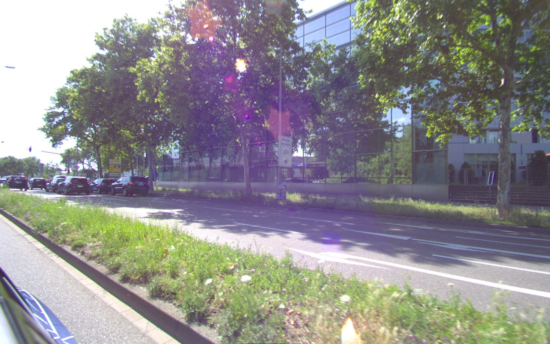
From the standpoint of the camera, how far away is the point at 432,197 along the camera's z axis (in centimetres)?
2073

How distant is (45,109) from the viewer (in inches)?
1461

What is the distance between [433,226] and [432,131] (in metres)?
7.36

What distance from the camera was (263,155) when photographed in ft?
128

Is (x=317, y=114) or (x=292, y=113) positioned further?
(x=317, y=114)

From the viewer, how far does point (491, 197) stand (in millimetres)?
18612

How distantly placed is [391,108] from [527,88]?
6130mm

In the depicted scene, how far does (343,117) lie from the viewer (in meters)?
32.0

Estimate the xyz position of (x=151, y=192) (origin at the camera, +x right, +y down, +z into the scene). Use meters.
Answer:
(-12.61, 2.20, 30.28)

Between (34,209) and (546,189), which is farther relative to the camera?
(546,189)

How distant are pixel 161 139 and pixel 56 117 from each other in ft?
56.6

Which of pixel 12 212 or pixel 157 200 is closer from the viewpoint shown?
pixel 12 212

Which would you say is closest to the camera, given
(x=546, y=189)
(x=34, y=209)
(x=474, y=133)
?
(x=34, y=209)

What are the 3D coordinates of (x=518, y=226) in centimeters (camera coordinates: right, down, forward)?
(819, 179, 943)

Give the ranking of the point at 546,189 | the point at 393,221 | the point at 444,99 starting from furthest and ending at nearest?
the point at 546,189
the point at 444,99
the point at 393,221

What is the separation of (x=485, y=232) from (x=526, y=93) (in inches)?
317

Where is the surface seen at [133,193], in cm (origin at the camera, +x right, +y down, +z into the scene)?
(-1175, 191, 2452)

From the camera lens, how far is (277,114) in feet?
66.2

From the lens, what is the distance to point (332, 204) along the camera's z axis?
16015mm

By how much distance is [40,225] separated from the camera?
7.15 meters

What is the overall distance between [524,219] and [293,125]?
13.7 metres

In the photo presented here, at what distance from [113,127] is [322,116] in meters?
22.4

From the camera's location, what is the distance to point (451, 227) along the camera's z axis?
33.8 feet
